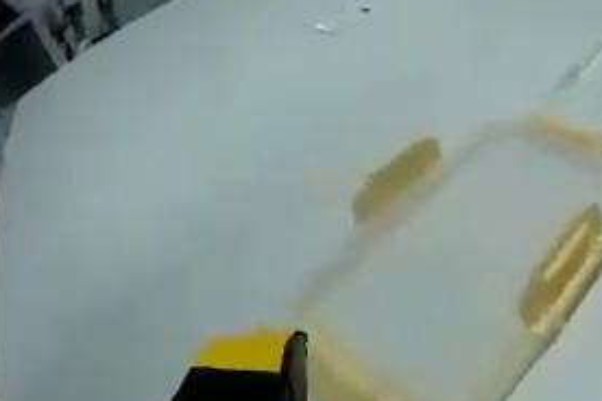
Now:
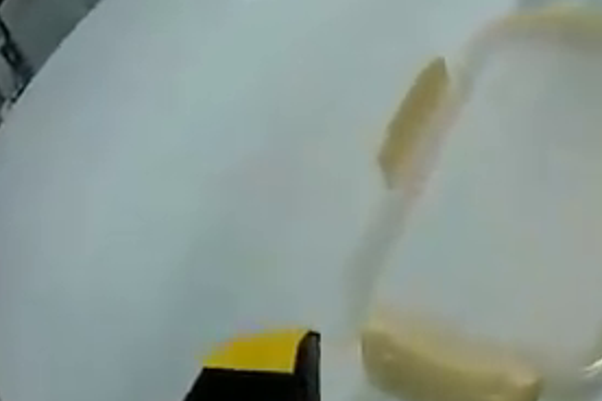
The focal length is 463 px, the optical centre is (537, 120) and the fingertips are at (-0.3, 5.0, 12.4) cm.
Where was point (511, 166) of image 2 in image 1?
[459, 243]
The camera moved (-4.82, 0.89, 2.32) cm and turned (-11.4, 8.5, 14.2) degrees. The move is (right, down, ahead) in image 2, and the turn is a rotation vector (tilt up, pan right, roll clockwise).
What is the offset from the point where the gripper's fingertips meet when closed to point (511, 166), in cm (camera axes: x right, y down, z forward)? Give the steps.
Same point in image 1: (459, 243)
Lens distortion: small
With the camera's turn undone = (459, 243) rotated by (11.4, -8.5, -14.2) degrees = (412, 175)
Parallax in x = 412 - 511 = -99 px
Pixels from centre = 412 - 537 = -125 px
Depth = (focal length × move right - pixels from centre × move ahead) / parallax = (463 × (-4.82) - (-125) × 2.32) / (-99) = (-2231.66 - (-290)) / (-99) = -1941.66 / (-99) = 19.6 cm
Right of the camera = (x - centre x) × depth / focal length = (511 - 537) × 19.6 / 463 = -1.1 cm
Down from the camera = (y - centre y) × depth / focal length = (166 - 120) × 19.6 / 463 = 1.9 cm
Offset = (right, down, depth) - fingertips = (-1.1, 1.9, 19.6) - (-0.3, 5.0, 12.4) = (-0.8, -3.1, 7.2) cm
Would closing now pinch that exact spot? no
